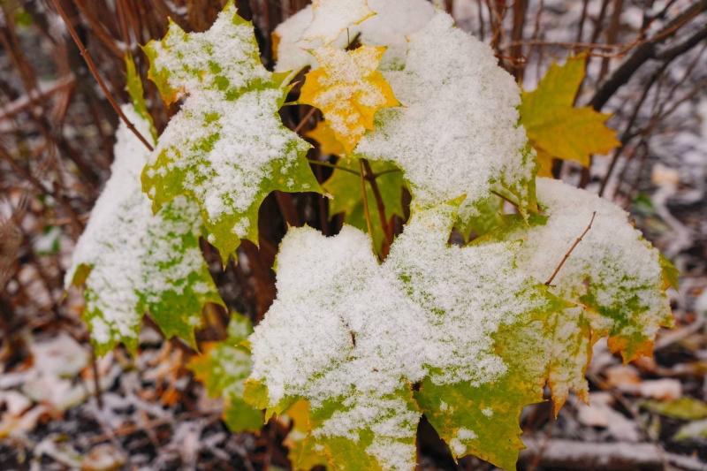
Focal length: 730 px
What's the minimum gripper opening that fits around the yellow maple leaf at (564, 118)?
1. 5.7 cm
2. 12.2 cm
1
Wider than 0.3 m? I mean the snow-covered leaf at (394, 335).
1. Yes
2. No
2
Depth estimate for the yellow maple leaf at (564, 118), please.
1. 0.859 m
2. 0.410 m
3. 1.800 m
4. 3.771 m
2
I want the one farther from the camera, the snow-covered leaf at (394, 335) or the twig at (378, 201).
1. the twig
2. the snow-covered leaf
1
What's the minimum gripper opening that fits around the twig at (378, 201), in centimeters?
0.3 cm
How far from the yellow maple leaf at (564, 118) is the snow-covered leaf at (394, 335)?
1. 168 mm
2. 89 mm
1
